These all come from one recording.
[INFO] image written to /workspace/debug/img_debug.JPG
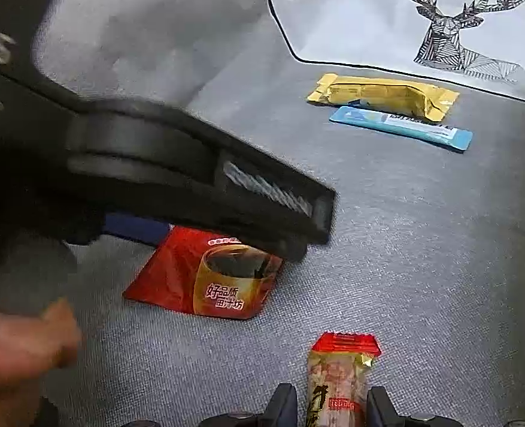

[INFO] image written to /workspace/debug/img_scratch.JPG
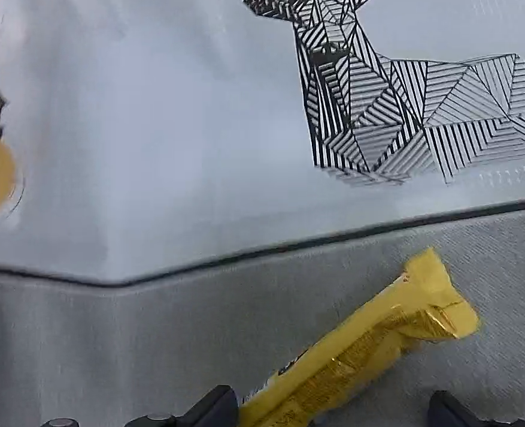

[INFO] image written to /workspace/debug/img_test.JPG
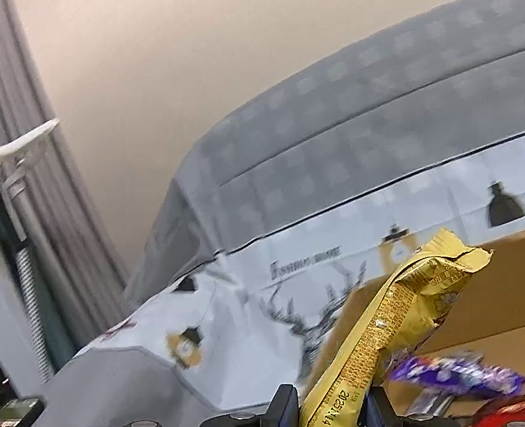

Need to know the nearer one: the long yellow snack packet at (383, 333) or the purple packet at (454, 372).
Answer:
long yellow snack packet
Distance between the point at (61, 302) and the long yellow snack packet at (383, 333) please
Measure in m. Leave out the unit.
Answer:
1.041
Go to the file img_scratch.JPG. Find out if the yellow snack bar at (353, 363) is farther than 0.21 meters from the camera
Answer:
No
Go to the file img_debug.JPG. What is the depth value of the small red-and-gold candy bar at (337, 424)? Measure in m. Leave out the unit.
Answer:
0.118
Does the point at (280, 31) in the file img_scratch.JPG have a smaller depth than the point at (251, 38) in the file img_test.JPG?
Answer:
Yes
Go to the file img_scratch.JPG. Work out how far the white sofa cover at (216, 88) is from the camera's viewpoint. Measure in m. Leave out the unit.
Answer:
0.252
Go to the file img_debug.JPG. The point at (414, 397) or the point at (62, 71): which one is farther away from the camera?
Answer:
point at (62, 71)
